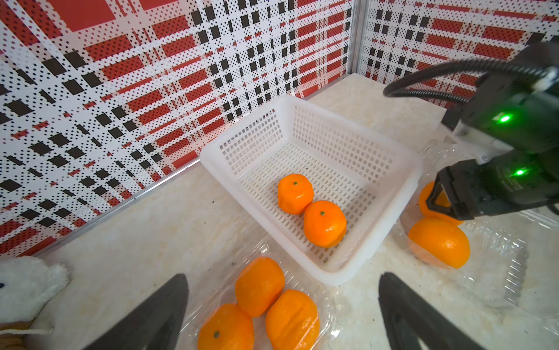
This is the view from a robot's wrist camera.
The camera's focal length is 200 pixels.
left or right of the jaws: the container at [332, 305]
right

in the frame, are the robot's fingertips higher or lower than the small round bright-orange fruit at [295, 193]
lower

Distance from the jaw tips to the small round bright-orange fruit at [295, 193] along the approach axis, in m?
0.25

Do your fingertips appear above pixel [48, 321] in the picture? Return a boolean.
true

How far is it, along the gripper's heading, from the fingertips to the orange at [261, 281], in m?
0.12

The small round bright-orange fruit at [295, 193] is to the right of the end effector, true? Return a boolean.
true

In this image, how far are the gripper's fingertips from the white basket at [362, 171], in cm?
37

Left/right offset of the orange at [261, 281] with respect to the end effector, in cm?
left by 3

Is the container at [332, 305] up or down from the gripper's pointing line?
down

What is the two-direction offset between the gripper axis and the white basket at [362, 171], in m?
right by 0.17, down by 0.10

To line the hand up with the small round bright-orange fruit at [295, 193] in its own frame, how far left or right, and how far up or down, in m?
right by 0.03, down by 0.11

